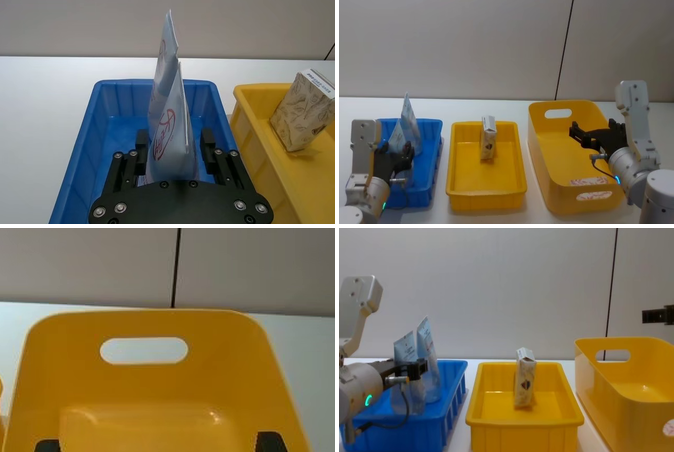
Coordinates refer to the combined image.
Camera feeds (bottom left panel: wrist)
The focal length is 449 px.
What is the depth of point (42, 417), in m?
0.406
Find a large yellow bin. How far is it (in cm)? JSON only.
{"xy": [140, 429], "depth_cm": 45.0}
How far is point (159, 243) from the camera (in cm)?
52.2
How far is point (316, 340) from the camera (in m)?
0.561
